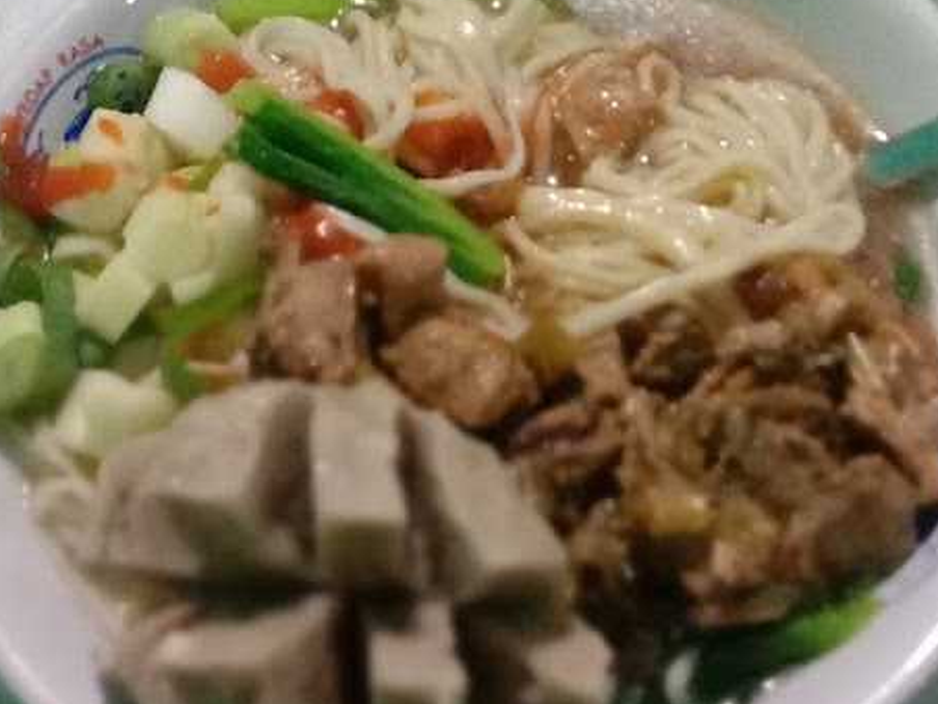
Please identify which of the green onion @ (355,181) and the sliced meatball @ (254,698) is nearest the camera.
the sliced meatball
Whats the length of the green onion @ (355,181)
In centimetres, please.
roughly 5.4 centimetres
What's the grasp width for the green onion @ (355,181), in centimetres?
roughly 1.0 centimetres
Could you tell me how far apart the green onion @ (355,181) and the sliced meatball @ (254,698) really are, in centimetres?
roughly 10.7 centimetres
